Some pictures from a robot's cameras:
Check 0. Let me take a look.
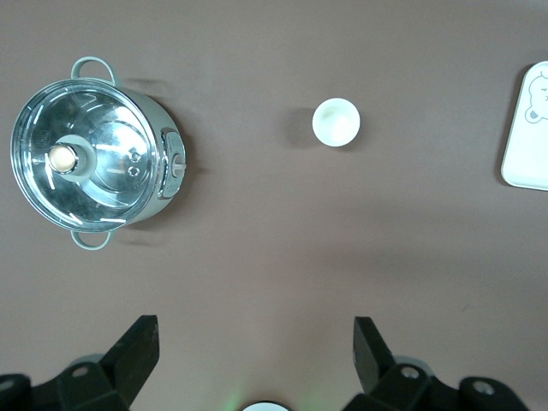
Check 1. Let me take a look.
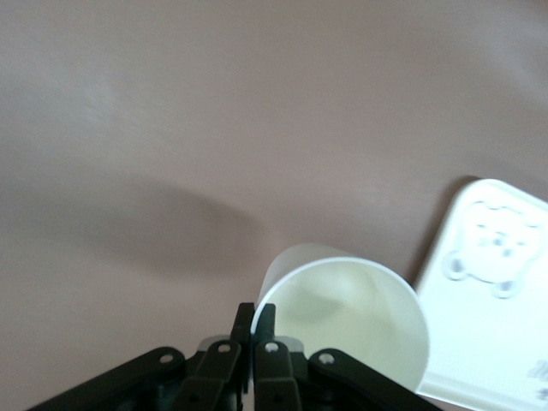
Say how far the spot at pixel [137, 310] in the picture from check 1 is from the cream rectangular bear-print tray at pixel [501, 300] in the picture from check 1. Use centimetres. approximately 35.5 cm
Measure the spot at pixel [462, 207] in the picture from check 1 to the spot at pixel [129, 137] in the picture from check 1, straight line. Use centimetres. approximately 30.6 cm
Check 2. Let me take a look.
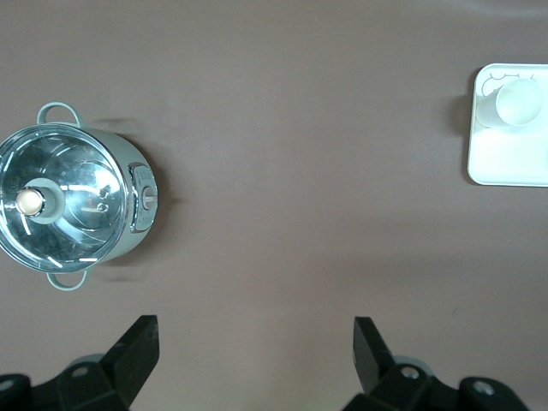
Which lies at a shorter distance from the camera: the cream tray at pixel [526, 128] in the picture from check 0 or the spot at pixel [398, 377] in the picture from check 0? the spot at pixel [398, 377] in the picture from check 0
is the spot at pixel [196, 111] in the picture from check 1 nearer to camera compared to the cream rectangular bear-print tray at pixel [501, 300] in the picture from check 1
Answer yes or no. yes
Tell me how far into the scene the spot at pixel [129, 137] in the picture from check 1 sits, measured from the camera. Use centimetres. approximately 26.7 cm
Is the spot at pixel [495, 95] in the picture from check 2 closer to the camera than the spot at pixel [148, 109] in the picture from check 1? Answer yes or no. no
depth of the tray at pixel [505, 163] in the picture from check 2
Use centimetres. approximately 62.2 cm
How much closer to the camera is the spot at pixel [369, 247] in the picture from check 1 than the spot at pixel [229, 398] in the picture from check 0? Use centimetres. 41.6 cm
